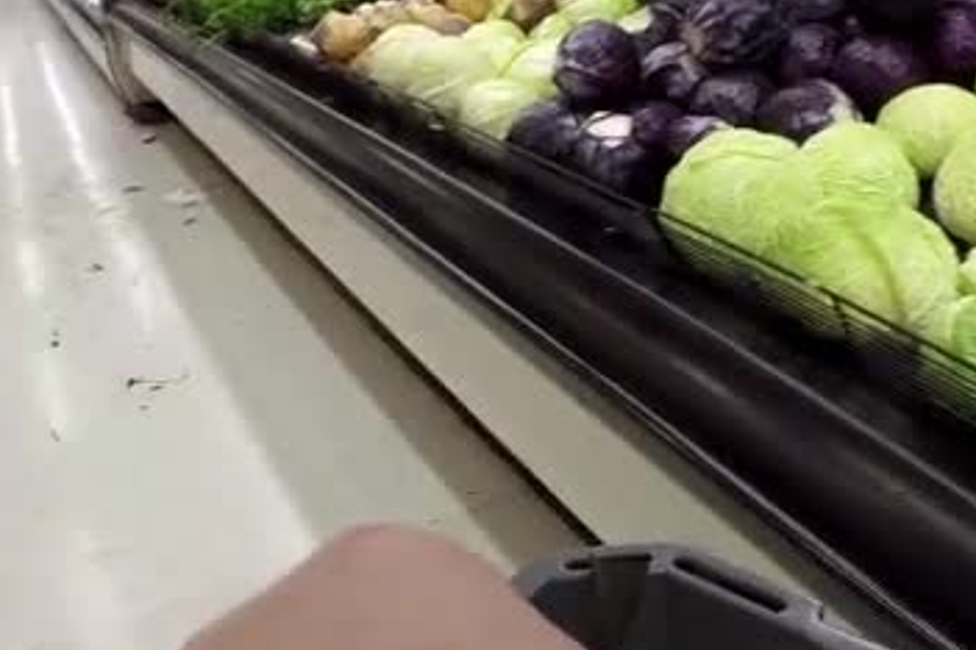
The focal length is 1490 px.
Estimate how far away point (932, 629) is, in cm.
131.4
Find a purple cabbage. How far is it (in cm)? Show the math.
Pixel: (732, 26)
Edges: (682, 26), (782, 26)
Size in the image = 782 - 682 = 100 px
Physical size ≈ 14.4 cm
Distance = focal length * physical size / size in the image = 1490 * 14.4 / 100 = 214.6 cm
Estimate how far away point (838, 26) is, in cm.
215.6
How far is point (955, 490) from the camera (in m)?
1.315
